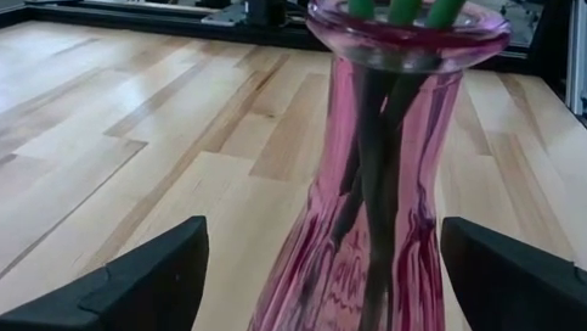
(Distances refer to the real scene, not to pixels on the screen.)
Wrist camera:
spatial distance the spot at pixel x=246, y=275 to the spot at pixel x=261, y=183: 8.0 centimeters.
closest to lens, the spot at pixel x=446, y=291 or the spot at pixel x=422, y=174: The spot at pixel x=422, y=174.
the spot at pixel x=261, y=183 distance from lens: 26.7 centimeters.
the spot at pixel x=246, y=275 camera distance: 20.0 centimeters.
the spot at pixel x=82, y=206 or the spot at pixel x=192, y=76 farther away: The spot at pixel x=192, y=76.
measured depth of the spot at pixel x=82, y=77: 41.0 centimeters.
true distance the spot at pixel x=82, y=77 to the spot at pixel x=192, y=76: 11.4 centimeters.
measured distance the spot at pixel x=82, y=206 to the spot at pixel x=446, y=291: 21.4 centimeters.
